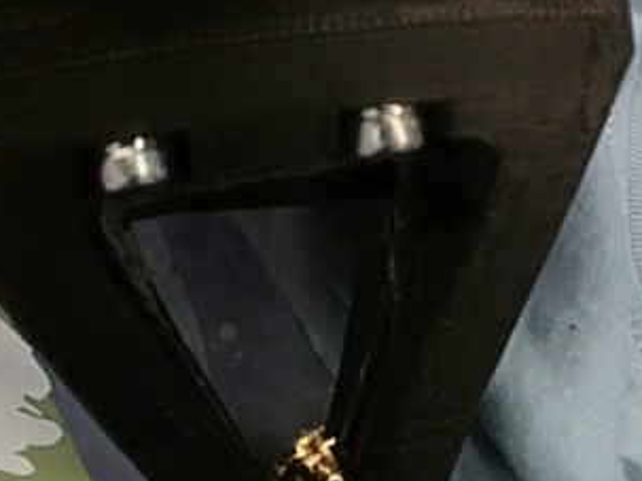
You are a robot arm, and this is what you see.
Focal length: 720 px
> From this vantage point, how far off is the surface at (412, 236)?
[A] 7.4 centimeters
[B] 3.9 centimeters
[A]
> Say which is more distant from the camera: the surface at (388, 359) or the surface at (566, 331).
[A] the surface at (566, 331)
[B] the surface at (388, 359)
[A]
> So how far away from us is the surface at (90, 456) in this picture?
[A] 11.1 centimeters
[B] 18.7 centimeters
[A]
> Pick the farther one: the surface at (395, 424) or the surface at (312, 255).
[A] the surface at (395, 424)
[B] the surface at (312, 255)
[B]
> How far into the scene is the surface at (45, 386), counting from the camera?
[A] 7.0 centimeters
[B] 11.7 centimeters
[C] 19.6 centimeters
[D] 32.6 centimeters
[B]
> How far are the surface at (395, 424) and the surface at (412, 236) from each other?
[A] 2.0 centimeters
[B] 3.9 centimeters
[A]
